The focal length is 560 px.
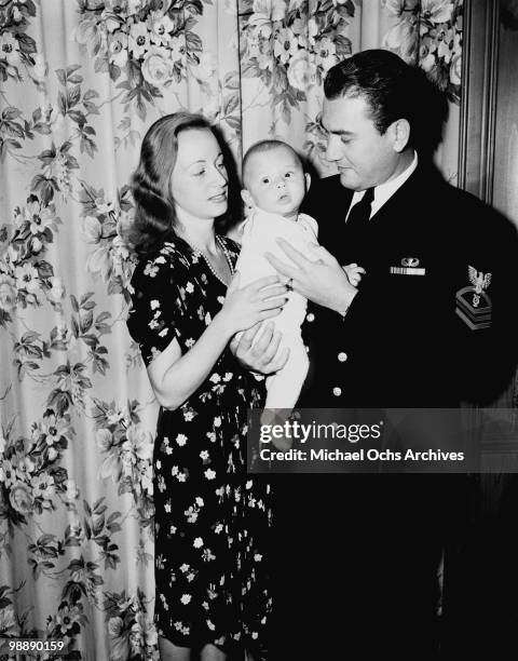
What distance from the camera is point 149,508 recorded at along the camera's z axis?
6.76 feet

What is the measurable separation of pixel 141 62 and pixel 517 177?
4.16ft

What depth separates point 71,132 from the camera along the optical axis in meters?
1.86

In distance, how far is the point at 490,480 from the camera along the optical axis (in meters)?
1.93

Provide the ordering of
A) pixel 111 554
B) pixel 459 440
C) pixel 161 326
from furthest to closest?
pixel 111 554, pixel 459 440, pixel 161 326

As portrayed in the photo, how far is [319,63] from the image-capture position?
5.97ft

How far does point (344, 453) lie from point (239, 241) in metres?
0.83

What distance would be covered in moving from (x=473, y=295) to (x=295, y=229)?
0.50 m

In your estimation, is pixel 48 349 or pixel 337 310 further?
pixel 48 349

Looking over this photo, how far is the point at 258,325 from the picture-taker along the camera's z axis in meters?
1.38

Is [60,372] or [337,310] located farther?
[60,372]

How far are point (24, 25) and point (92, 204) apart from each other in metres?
0.60

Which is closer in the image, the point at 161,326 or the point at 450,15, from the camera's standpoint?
the point at 161,326

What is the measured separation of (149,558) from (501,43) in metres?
2.12

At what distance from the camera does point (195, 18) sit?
1.81 metres

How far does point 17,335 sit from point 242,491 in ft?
3.30

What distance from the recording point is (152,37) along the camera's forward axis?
71.2 inches

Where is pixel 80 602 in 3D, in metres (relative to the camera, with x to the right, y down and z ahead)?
(-0.68, 1.03, 2.11)

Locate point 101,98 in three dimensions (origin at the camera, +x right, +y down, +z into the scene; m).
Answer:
(-0.52, -0.76, 1.83)

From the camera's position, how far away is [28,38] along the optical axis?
181 centimetres

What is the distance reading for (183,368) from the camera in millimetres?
1327

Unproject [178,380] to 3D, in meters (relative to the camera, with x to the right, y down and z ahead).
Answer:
(-0.19, 0.12, 1.33)

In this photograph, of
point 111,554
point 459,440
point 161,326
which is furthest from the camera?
point 111,554
